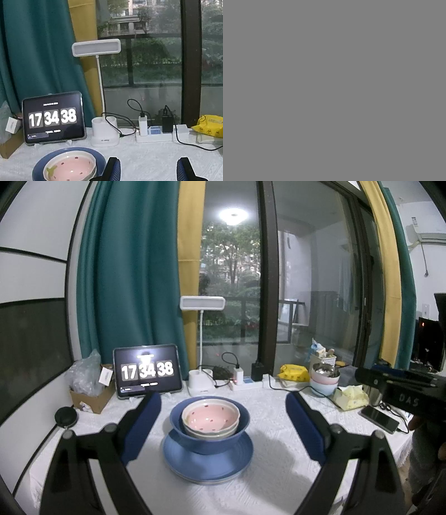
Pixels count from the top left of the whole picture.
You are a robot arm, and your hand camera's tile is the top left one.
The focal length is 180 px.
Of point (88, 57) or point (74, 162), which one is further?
point (88, 57)

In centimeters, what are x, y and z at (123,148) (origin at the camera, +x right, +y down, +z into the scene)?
(3.5, 19.1, 58.2)

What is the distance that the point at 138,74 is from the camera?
778 mm

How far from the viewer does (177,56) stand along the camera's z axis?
72.7 cm

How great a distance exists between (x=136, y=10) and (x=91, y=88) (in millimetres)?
361

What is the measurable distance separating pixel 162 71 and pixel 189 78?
12.6cm

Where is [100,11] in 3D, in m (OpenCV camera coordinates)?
(-0.055, -0.332, 0.725)

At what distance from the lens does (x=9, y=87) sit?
2.417 ft

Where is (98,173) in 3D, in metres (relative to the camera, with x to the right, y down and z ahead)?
(-0.031, 0.165, 0.346)

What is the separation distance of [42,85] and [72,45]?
0.241 metres

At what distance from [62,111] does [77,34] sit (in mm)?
285

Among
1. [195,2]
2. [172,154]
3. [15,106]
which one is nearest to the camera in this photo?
[172,154]

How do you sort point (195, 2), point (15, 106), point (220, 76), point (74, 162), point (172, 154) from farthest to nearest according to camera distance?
point (15, 106)
point (220, 76)
point (195, 2)
point (172, 154)
point (74, 162)

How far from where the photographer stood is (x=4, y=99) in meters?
0.720

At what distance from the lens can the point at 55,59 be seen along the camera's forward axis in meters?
0.685

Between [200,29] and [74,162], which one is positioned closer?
[74,162]

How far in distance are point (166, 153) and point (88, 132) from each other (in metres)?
0.326

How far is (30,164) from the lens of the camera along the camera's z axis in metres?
0.536

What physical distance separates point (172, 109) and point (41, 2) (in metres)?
0.715

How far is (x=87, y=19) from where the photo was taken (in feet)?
1.948

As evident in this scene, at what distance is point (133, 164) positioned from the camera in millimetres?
496

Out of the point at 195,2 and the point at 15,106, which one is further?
the point at 15,106

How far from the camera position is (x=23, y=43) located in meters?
0.656
